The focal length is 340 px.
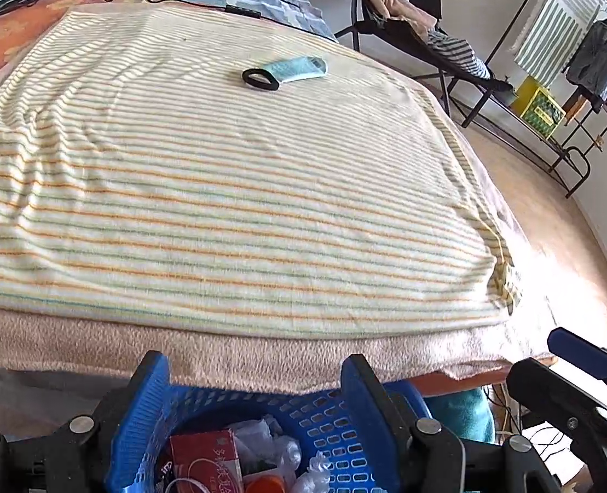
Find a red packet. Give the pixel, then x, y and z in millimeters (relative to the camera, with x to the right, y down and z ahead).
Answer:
[221,475], at (-81, 249, 299)

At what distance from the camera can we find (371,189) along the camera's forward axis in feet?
0.902

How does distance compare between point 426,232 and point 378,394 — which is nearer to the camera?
point 378,394

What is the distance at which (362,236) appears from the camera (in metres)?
0.240

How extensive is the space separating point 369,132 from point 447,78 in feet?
6.275

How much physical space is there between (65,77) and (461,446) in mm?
355

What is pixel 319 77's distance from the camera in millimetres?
379

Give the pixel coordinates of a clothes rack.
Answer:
[580, 70]

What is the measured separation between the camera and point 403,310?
0.704 ft

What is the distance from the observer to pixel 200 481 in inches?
11.52

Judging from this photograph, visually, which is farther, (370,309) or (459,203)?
(459,203)

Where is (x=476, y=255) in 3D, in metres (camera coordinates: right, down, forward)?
(0.171, 0.006, 0.301)

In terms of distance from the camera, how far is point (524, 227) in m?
1.229

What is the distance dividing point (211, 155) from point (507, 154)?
6.974ft

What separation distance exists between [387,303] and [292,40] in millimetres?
409

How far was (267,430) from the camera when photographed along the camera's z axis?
36.3 centimetres

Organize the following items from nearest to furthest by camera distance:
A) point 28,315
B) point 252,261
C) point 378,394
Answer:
point 378,394, point 28,315, point 252,261

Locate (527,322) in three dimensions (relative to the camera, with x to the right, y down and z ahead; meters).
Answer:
(0.245, 0.073, 0.298)

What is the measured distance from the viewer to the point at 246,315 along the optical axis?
0.168 metres
